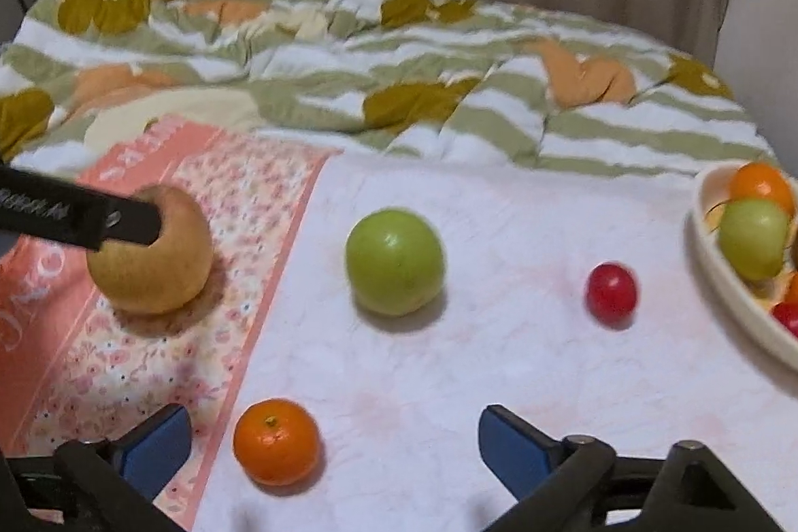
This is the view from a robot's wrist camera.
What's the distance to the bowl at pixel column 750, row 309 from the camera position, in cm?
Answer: It's about 21.3 centimetres away.
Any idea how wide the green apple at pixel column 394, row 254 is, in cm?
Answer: 4.8 centimetres, roughly.
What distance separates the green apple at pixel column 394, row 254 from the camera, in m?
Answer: It's about 0.242 metres away.
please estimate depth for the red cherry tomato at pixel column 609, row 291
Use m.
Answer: It's roughly 0.245 metres from the lens.
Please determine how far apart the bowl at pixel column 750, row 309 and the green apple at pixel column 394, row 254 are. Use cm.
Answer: Just about 20.8 centimetres.
